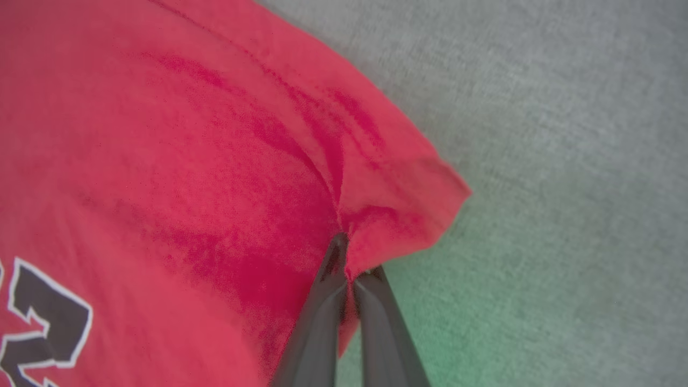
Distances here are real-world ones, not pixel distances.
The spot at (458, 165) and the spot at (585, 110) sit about 5.5 cm from each other.
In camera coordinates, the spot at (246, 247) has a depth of 10.1 cm.
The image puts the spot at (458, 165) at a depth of 10.3 cm.
